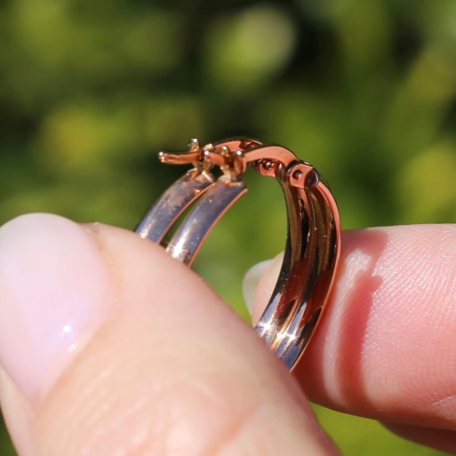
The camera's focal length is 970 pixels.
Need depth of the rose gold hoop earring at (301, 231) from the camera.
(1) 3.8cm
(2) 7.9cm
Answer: 2
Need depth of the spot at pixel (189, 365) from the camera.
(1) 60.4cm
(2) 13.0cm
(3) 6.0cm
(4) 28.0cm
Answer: 3
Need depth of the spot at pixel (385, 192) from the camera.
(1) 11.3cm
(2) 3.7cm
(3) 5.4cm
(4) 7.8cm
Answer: 1
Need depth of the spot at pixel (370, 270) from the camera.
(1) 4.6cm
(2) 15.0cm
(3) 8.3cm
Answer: 3
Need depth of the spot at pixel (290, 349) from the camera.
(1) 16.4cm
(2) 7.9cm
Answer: 2
